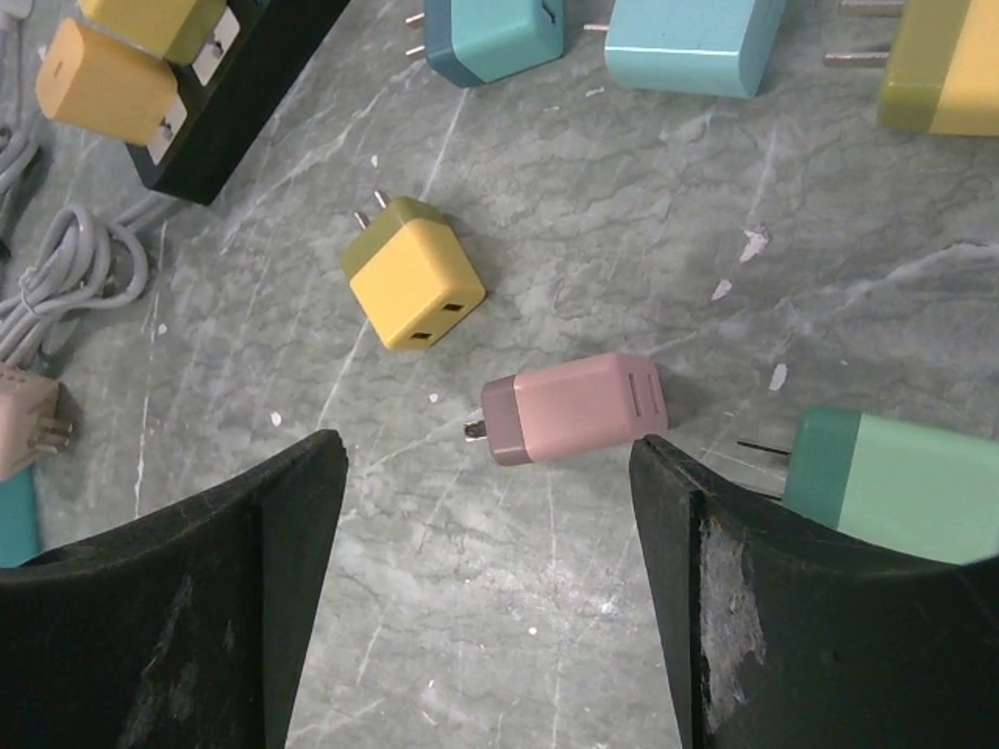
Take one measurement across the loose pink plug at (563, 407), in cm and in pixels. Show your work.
Physical size ≈ 2.5 cm
Edge pixels: (554, 365), (573, 452)
Size in the image = √((573 - 554)² + (452 - 365)²) = 89 px
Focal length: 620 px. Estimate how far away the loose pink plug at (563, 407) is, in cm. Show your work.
Depth = focal length × physical size / size in the image = 620 × 2.5 / 89 = 17.4 cm
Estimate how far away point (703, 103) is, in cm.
19.4
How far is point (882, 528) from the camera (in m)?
0.144
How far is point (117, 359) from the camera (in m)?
0.377
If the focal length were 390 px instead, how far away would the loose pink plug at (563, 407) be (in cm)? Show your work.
Depth = focal length × physical size / size in the image = 390 × 2.5 / 89 = 11.0 cm
